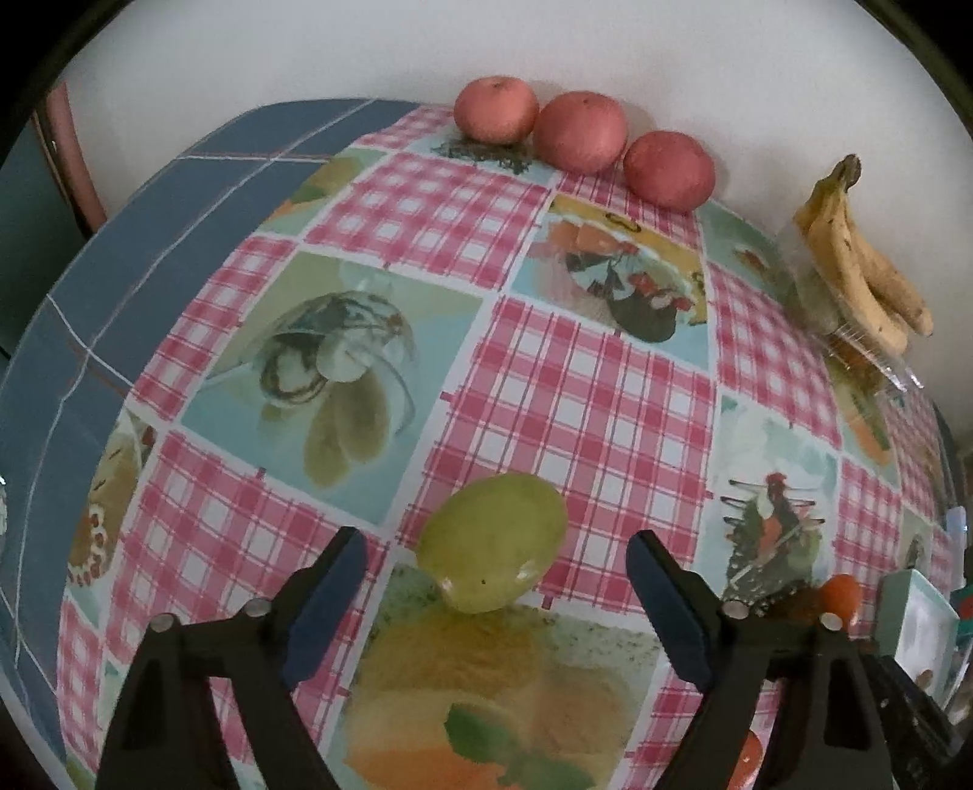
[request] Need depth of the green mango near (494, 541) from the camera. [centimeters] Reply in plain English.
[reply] The green mango near (494, 541) lies at roughly 10.2 centimeters from the camera.
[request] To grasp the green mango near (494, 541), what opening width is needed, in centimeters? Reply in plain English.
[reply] The width across the green mango near (494, 541) works out to 4.7 centimeters.
